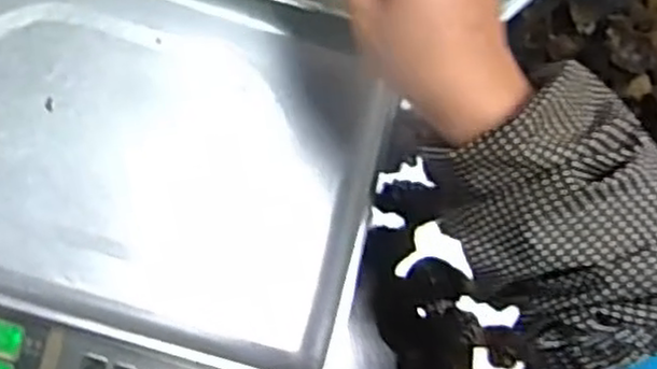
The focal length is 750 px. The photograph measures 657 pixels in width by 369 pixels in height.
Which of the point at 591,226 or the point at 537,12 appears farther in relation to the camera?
the point at 537,12

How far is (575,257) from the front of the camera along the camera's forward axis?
373mm

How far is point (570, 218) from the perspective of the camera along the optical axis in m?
0.372

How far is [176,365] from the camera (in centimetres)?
47.5

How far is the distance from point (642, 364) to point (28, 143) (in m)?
0.353

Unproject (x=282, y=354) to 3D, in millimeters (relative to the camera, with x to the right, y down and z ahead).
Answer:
(-29, 104, 460)

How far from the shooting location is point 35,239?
437 mm

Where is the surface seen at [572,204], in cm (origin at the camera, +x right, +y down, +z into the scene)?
(10.8, 1.0, 37.1)

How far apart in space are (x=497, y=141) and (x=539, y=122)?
20mm

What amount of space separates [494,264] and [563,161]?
59 millimetres

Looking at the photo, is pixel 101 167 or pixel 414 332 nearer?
pixel 101 167

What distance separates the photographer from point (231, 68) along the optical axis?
1.603 ft

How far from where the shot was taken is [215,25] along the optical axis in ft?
1.613

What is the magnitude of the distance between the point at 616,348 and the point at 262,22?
0.918ft

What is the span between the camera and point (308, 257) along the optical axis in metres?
0.479

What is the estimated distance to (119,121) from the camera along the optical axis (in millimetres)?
467

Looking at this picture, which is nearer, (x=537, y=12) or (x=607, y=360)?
(x=607, y=360)

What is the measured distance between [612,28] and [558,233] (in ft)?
1.053

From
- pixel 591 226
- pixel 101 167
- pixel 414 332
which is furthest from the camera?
pixel 414 332

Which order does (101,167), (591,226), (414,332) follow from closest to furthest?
1. (591,226)
2. (101,167)
3. (414,332)

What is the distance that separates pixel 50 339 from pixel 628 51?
495mm

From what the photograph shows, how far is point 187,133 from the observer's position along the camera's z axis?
47.7cm

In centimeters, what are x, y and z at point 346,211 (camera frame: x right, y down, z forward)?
(0.9, 1.7, 48.9)
